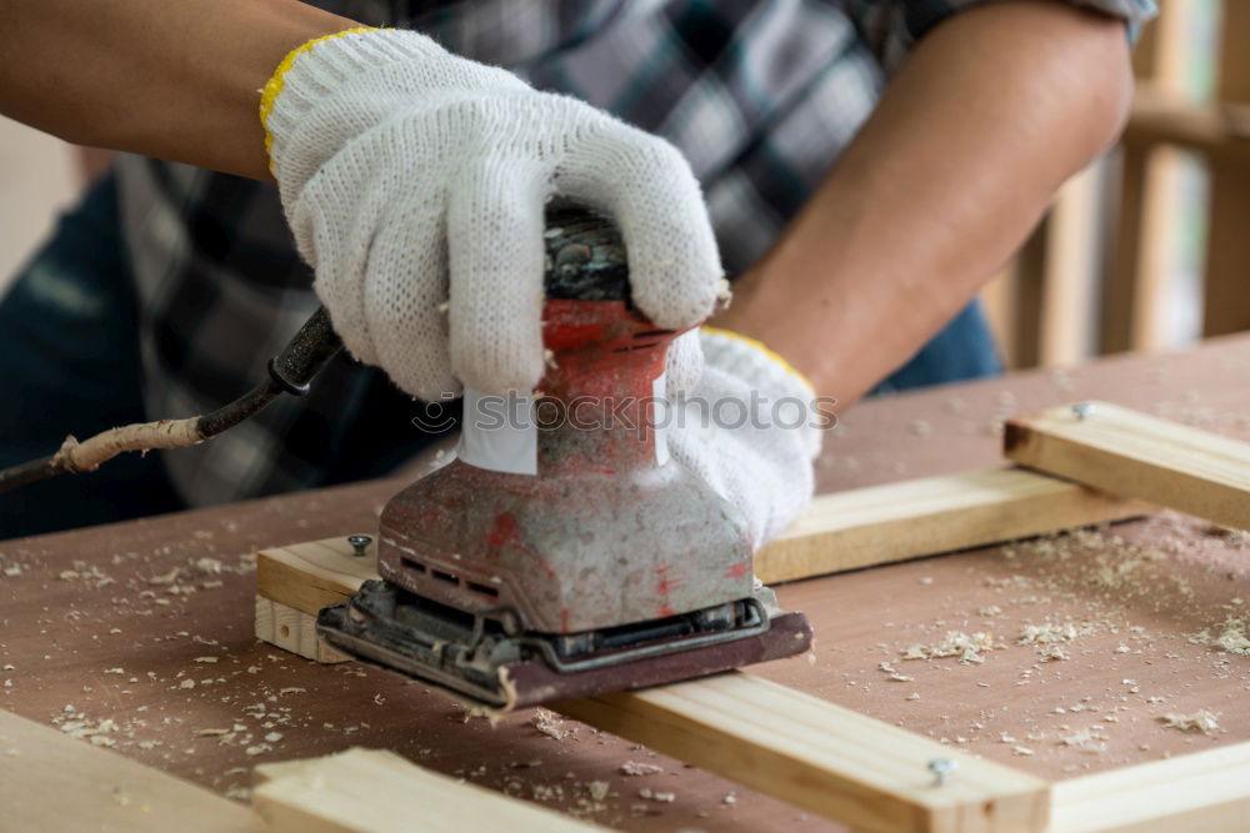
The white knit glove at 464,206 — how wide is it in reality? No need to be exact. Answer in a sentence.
The white knit glove at 464,206 is approximately 10 centimetres in width.
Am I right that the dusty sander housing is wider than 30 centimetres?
no
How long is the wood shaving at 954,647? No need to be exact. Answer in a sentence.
The span of the wood shaving at 954,647 along its longest direction is 3 centimetres.
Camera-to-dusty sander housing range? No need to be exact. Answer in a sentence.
The depth of the dusty sander housing is 69 centimetres.
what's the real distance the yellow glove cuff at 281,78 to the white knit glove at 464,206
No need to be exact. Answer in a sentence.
The actual distance between the yellow glove cuff at 281,78 and the white knit glove at 464,206 is close to 11 centimetres.
